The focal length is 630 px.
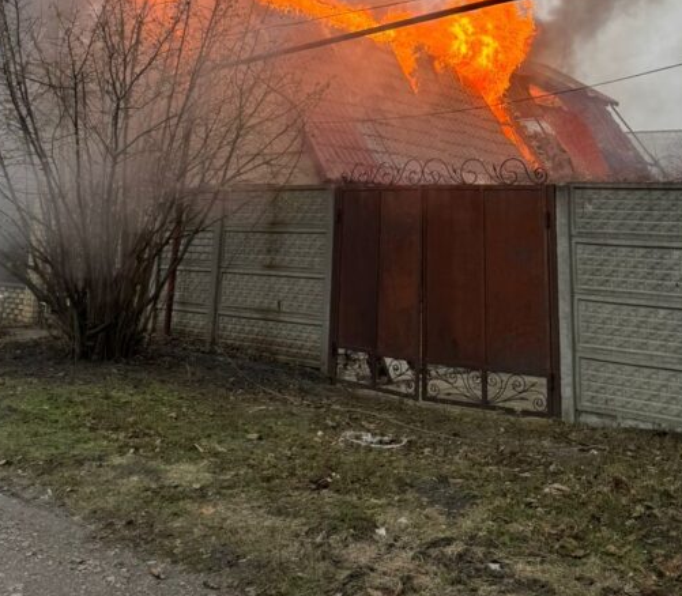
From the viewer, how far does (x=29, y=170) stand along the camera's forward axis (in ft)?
22.0

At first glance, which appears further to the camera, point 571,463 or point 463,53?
point 463,53

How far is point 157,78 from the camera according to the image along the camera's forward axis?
6615mm

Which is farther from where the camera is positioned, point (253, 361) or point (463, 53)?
point (463, 53)

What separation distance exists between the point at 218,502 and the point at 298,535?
0.58 m

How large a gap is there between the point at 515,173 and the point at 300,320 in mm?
2748

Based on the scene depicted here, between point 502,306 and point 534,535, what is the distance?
255cm

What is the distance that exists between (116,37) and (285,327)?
346 centimetres

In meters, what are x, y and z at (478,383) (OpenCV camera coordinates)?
(1.18, 0.72, 5.46)

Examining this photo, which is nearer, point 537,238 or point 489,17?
point 537,238

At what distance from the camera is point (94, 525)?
3170 mm

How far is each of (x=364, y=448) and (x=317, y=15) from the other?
863 cm

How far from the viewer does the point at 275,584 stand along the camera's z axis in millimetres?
2617

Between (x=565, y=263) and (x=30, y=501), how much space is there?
3.94 metres

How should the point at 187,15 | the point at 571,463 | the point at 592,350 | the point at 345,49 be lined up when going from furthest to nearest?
the point at 345,49 > the point at 187,15 > the point at 592,350 > the point at 571,463

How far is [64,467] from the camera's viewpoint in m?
3.85

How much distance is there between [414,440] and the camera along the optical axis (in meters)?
4.62

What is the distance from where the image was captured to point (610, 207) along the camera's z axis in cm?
475

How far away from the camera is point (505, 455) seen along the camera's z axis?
4.25 m

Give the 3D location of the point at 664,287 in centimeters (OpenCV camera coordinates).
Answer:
(236, -8, 456)

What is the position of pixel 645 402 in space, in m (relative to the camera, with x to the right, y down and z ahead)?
(2.25, 0.76, 4.70)

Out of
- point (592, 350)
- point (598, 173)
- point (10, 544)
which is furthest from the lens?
point (598, 173)

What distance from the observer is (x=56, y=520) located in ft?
10.6
